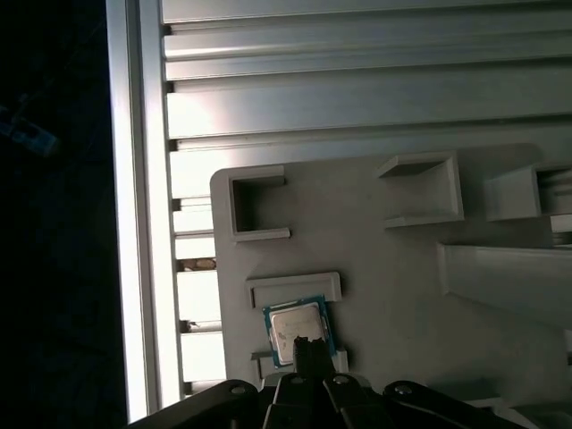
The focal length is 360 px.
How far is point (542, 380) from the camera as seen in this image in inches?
8.80

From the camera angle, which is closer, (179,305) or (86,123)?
(179,305)

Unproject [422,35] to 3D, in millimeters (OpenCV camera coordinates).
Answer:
(94, -127, 239)

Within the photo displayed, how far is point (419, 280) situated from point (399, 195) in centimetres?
5.5

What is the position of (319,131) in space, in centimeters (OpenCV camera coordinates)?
(2.4, -6.0, 23.7)

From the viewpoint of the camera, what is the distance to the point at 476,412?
0.09 metres

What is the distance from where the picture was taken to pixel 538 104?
237 millimetres

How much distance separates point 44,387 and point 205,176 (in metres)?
1.19

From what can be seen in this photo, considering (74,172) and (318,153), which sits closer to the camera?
(318,153)

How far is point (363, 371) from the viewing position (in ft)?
0.73

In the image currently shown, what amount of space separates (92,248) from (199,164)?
98.9 centimetres

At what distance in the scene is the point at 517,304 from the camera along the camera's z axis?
0.498 ft

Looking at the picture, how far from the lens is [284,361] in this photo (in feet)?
0.69

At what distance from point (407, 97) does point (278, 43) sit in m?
0.10

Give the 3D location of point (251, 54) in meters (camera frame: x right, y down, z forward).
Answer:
(-0.022, -0.113, 0.238)

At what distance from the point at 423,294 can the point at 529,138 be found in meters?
0.13

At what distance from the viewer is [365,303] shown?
0.22 m

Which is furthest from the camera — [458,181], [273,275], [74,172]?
[74,172]

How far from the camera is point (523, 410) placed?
0.22 metres

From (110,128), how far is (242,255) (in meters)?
1.04

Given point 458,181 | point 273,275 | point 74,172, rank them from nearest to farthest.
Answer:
point 458,181
point 273,275
point 74,172

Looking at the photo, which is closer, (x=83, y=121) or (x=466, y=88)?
(x=466, y=88)

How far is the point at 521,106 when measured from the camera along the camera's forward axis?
237 mm
